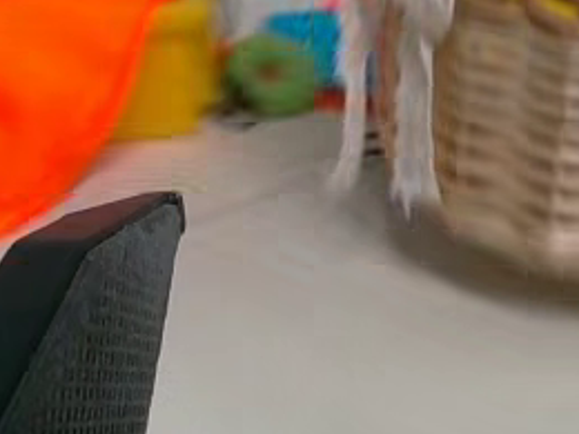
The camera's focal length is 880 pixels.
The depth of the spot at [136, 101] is 46.1 cm.
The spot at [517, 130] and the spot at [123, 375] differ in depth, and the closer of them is the spot at [123, 375].
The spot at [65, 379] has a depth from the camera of 7.1 cm.
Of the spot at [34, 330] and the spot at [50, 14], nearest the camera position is the spot at [34, 330].
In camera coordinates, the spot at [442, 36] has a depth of 27.4 cm.
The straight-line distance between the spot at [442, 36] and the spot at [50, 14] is 23.6 cm.
